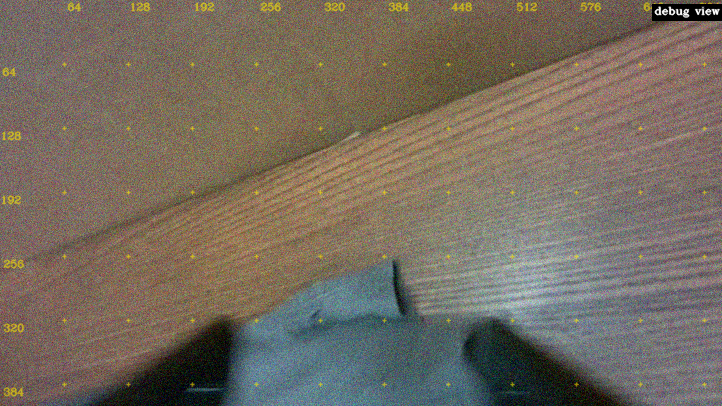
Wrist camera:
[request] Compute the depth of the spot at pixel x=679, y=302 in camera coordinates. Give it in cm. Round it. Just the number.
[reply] 18
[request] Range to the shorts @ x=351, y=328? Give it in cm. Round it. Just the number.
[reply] 25
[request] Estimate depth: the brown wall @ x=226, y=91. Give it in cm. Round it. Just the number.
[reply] 27
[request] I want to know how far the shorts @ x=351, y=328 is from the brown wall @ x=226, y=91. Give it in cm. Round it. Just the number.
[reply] 19
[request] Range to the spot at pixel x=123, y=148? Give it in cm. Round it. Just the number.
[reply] 30
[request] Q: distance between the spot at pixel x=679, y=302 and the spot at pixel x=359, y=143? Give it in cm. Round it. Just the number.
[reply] 23
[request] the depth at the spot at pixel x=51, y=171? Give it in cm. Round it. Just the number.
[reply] 31
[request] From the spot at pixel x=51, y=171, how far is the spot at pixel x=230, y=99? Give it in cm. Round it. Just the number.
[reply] 18
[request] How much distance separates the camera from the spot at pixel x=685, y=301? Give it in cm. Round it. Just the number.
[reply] 18
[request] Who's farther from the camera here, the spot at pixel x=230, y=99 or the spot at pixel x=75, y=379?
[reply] spot at pixel x=75, y=379
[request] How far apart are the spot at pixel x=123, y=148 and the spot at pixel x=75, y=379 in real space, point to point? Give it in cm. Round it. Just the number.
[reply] 23
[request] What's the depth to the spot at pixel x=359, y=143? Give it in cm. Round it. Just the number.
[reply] 31
